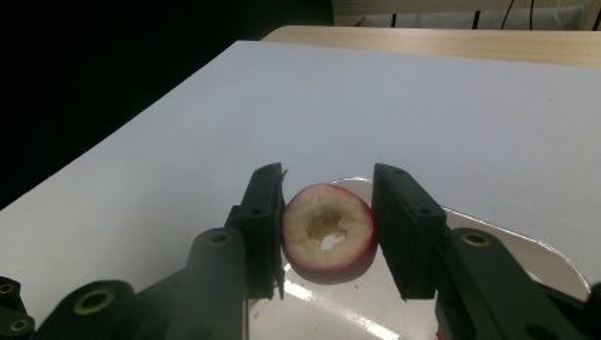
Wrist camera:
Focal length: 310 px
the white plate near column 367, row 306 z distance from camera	16.6 centimetres.
